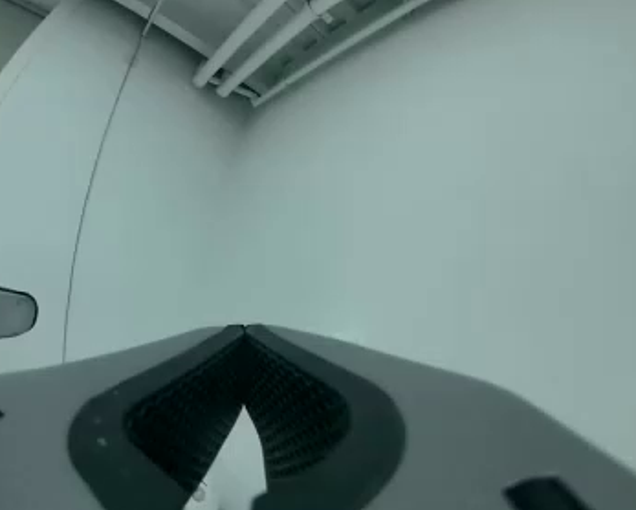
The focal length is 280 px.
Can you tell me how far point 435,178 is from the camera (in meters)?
0.842

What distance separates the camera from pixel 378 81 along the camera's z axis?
1.079m

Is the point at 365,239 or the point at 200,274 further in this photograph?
the point at 200,274

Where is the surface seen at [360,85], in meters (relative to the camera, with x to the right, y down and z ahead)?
(0.230, -0.760, 1.152)

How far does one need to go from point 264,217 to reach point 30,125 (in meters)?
1.344

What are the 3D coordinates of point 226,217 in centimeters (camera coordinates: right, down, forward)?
(-54.6, -21.8, 159.9)

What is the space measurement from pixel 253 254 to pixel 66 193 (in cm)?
101.7

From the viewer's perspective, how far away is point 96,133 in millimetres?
1069

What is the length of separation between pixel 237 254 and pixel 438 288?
988 millimetres

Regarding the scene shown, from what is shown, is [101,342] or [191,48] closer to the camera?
[101,342]

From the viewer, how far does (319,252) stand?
1074 mm

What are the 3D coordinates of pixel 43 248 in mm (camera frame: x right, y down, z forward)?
(-1279, 40, 919)

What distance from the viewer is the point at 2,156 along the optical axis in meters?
0.718

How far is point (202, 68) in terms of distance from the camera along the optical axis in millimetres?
1349

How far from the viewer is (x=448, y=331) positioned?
72.3cm

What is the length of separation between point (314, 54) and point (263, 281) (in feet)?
4.546

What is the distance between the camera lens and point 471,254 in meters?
0.731

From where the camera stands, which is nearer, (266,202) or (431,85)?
(431,85)

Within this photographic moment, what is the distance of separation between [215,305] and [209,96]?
1387 millimetres

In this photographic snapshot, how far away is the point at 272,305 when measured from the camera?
45.41 inches

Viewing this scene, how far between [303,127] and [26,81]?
157.0 centimetres
